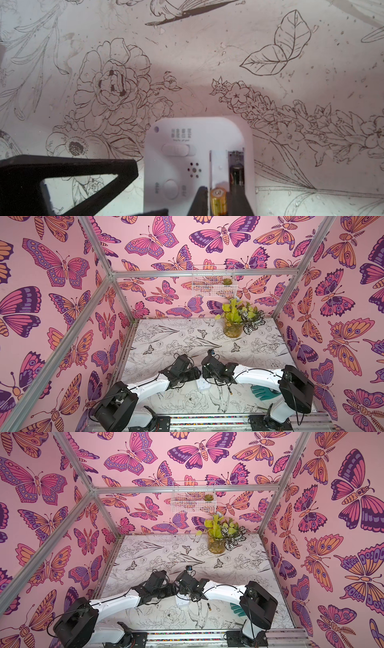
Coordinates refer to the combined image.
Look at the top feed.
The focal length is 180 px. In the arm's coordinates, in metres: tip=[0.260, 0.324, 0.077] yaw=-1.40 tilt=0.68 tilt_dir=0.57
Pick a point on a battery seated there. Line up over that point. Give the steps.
Battery seated there: pixel (236, 174)
Going straight down, the gripper lands at: (229, 184)
Offset right in the image ≈ 0.004 m
Offset up in the image ≈ 0.006 m
Image right, in the arm's axes = (cos(yaw), sin(yaw)) = (cos(-1.40), sin(-1.40)) = (0.170, -0.985)
Image up, in the arm's axes = (-sin(yaw), cos(yaw)) = (0.985, 0.170)
Move = offset right · image right + offset up · image up = 0.004 · (0.170, -0.985) + 0.006 · (0.985, 0.170) = (0.007, -0.003) m
Target = tip + move = (0.260, 0.324) + (0.007, -0.003) = (0.267, 0.321) m
Length of the move = √(0.007² + (-0.003)²) = 0.008 m
Lined up already (within 0.02 m)? 0.008 < 0.02, so yes
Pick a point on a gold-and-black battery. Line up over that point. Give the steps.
Gold-and-black battery: pixel (218, 212)
Going straight down, the gripper lands at: (229, 184)
Offset right in the image ≈ -0.008 m
Offset up in the image ≈ -0.015 m
Image right, in the arm's axes = (cos(yaw), sin(yaw)) = (cos(-1.40), sin(-1.40)) = (0.170, -0.985)
Image up, in the arm's axes = (-sin(yaw), cos(yaw)) = (0.985, 0.170)
Move = offset right · image right + offset up · image up = -0.008 · (0.170, -0.985) + (-0.015) · (0.985, 0.170) = (-0.016, 0.005) m
Target = tip + move = (0.260, 0.324) + (-0.016, 0.005) = (0.244, 0.329) m
Length of the move = √((-0.016)² + 0.005²) = 0.017 m
Lined up already (within 0.02 m)? 0.017 < 0.02, so yes
